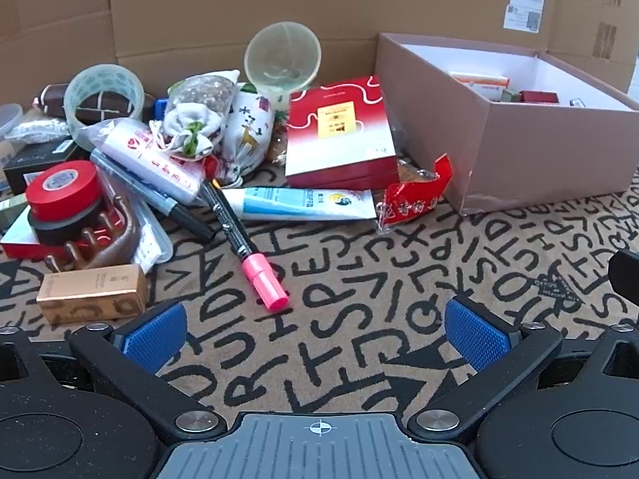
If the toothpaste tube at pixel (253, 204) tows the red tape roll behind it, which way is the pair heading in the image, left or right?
right
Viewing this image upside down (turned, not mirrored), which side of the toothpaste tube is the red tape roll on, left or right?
right
